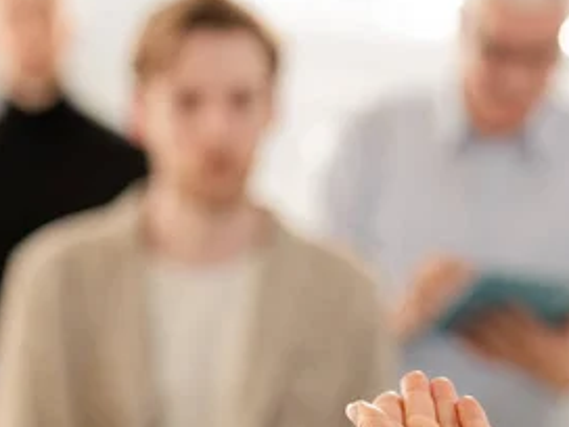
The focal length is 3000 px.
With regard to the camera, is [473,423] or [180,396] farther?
[180,396]

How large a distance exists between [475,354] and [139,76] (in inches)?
22.1

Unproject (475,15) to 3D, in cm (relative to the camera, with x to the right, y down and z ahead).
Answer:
(25, -26, 390)

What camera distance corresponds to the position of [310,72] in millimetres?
6467

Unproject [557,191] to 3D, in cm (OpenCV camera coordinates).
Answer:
(36, -3, 391)

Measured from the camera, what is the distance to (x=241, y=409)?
128 inches

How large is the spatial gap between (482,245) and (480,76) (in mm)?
221

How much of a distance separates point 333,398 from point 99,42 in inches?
138

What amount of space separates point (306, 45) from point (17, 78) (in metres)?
1.73

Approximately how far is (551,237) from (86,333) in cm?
83

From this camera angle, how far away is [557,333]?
3.62m

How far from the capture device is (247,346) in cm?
327

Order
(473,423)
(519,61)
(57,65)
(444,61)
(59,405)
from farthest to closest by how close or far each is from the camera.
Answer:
(444,61)
(57,65)
(519,61)
(59,405)
(473,423)

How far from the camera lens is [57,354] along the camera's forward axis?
10.8ft

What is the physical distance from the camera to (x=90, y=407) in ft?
10.8

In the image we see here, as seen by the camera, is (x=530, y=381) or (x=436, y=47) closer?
(x=530, y=381)

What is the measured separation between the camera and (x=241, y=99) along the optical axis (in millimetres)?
3375

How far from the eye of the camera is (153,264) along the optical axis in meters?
3.34

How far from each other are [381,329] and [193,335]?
208 mm

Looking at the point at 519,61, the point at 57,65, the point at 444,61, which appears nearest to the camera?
the point at 519,61

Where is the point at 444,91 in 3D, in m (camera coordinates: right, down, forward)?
(0.21, -0.16, 3.96)

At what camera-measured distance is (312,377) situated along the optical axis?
3.29 meters

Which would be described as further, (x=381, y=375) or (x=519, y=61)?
(x=519, y=61)
